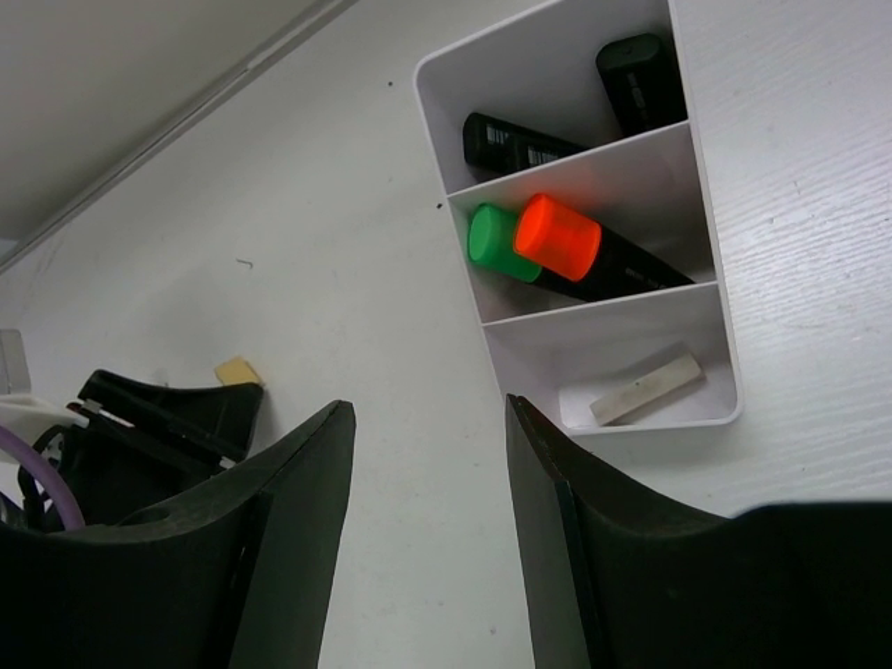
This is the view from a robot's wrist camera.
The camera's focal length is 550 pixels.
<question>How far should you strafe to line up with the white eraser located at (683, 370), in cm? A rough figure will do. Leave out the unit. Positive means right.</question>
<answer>12</answer>
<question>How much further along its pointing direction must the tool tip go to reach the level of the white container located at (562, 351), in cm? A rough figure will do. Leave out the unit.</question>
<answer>10</answer>
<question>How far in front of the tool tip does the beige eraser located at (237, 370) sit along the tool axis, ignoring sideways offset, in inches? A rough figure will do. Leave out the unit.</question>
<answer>7</answer>
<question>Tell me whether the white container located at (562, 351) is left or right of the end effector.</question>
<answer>right</answer>
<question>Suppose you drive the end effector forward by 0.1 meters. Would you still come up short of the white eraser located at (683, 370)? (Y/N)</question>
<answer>N</answer>
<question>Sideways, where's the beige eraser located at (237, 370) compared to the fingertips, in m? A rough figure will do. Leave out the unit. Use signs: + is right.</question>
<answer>-0.16</answer>
